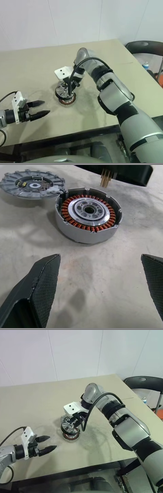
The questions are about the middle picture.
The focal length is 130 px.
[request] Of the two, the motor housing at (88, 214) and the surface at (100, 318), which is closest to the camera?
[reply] The surface at (100, 318)
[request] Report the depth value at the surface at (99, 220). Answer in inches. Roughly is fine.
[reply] Around 5 in
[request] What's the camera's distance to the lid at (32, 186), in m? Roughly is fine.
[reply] Around 0.16 m
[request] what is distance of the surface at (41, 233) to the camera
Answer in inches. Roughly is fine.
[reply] Around 6 in
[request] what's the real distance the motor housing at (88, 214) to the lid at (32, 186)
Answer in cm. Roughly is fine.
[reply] Around 8 cm
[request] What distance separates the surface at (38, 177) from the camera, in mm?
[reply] Around 174 mm
